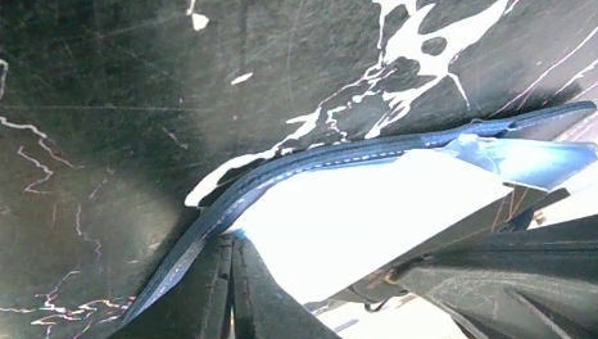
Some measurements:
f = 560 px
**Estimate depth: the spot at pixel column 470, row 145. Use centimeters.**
16.5 centimeters

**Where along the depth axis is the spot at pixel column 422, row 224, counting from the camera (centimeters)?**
19.2 centimeters

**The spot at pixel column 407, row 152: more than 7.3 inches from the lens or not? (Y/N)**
N

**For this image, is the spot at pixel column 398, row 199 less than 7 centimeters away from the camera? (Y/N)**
N

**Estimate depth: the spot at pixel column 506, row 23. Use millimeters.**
117 millimeters

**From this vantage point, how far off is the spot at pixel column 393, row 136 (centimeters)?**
14.4 centimeters

